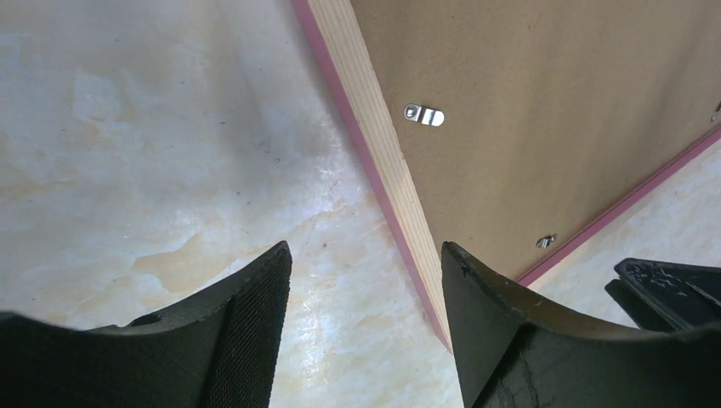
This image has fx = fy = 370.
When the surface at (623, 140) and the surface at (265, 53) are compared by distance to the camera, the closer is the surface at (265, 53).
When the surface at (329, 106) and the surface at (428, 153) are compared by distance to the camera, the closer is the surface at (329, 106).
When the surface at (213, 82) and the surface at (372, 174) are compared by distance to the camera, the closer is the surface at (213, 82).
